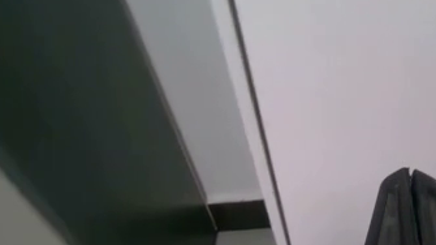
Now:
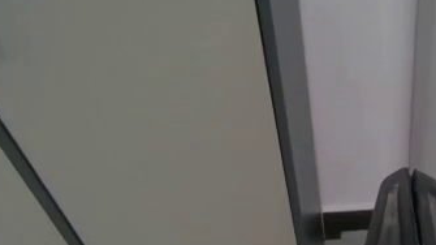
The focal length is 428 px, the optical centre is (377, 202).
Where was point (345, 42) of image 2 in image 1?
[181, 11]
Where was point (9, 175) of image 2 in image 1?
out of view
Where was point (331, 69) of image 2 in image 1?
[172, 45]
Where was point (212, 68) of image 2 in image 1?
out of view
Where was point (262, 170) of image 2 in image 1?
out of view
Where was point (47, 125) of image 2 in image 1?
out of view
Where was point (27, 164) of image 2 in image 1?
out of view
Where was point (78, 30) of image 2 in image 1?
out of view
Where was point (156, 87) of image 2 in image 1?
out of view
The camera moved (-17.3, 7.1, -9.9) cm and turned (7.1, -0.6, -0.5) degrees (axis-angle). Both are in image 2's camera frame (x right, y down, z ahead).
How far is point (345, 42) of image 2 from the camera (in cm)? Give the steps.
In image 1: (181, 11)
Lens distortion: small
With the camera's turn undone = (181, 11) rotated by (-7.1, 0.6, 0.5) degrees = (197, 71)
Parallax in x = 197 − 345 = -148 px
Pixels from centre = 197 − 377 = -180 px
Depth = (focal length × move right − pixels from centre × move ahead) ÷ parallax = (428 × (-17.3) − (-180) × (-9.9)) ÷ (-148) = (-7404.4 − 1782) ÷ (-148) = -9186.4 ÷ (-148) = 62.1 cm
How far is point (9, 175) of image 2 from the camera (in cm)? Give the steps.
In image 1: out of view, so can't triangulate
Depth ≈ 39.1 cm
